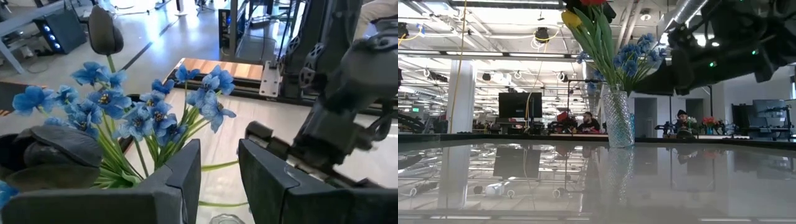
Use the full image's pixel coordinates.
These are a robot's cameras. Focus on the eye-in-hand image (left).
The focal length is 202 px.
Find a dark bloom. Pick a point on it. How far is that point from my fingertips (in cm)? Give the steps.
Where the fingertips would meet: pixel (219, 149), depth ≈ 11.0 cm
Dark bloom: pixel (104, 28), depth ≈ 19.9 cm
Forward = object depth - fingertip depth = 19.9 - 11.0 = 8.9 cm
Right of the fingertips ≈ -10.6 cm
Down from the fingertips ≈ -10.5 cm
Distance = √(forward² + right² + down²) = √(8.9² + (-10.6)² + (-10.5)²) = 17.4 cm
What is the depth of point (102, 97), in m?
0.179
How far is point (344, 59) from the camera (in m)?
0.225
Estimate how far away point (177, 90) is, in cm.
63.4
